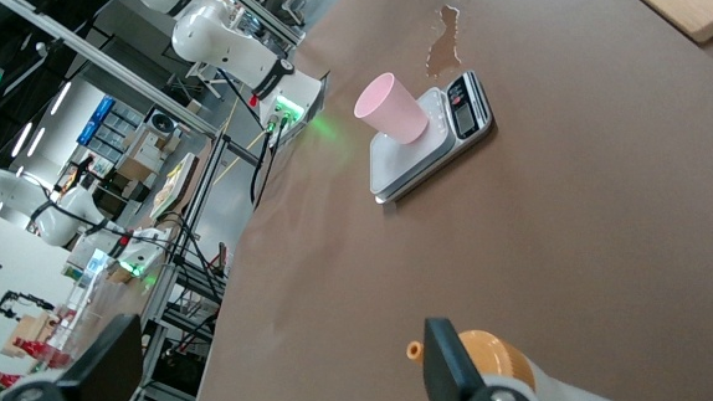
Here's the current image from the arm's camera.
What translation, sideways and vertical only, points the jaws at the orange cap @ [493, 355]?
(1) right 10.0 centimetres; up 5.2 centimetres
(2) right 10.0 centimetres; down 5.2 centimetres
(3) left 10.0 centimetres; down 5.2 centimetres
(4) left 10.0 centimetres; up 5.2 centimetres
2
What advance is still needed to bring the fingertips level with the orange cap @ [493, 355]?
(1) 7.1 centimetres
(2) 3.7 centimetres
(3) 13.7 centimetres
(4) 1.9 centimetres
1
